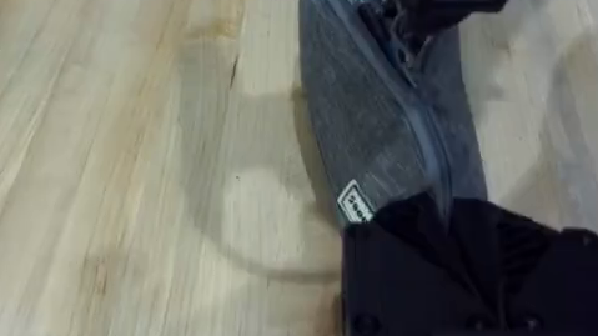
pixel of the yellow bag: Not found
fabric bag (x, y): (366, 116)
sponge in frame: False
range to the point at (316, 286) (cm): 26.7
